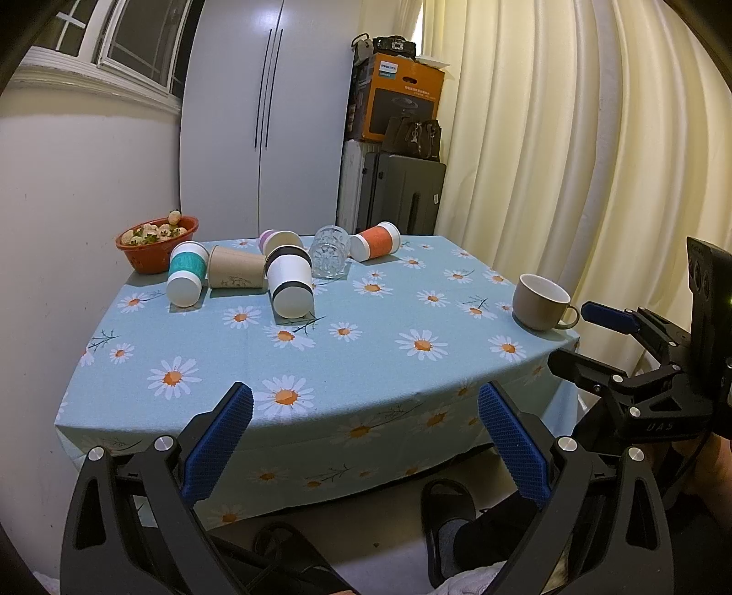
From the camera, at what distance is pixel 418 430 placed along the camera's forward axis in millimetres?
331

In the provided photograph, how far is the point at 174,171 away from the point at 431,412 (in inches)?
69.14

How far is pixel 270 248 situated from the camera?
454 mm

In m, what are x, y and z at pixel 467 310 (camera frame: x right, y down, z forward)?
(0.168, 0.006, 0.452)

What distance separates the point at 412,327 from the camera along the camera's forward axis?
392 millimetres

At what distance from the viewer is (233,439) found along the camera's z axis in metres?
0.09

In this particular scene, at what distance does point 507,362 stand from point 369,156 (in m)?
1.36

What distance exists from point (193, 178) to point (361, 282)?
1487mm

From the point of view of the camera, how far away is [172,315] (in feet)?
1.11

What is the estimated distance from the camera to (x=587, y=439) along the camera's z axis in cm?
21.2

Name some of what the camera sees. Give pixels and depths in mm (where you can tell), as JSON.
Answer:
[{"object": "brown paper cup", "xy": [238, 274], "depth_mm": 397}, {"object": "orange-sleeved paper cup", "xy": [376, 242], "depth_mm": 549}, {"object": "black-banded white paper cup", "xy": [291, 286], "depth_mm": 344}, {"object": "cut-glass tumbler", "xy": [328, 256]}, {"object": "table", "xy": [412, 366], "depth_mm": 322}, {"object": "pink-edged cup", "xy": [279, 238], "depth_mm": 459}]

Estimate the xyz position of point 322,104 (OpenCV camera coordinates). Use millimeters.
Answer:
(-270, -1208, 1360)

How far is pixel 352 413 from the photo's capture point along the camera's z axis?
0.861 ft

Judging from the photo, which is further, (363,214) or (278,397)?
(363,214)

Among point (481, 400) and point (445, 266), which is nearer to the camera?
point (481, 400)

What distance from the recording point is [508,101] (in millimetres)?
893

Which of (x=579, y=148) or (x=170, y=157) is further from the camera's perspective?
(x=170, y=157)

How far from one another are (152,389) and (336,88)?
178.2 centimetres
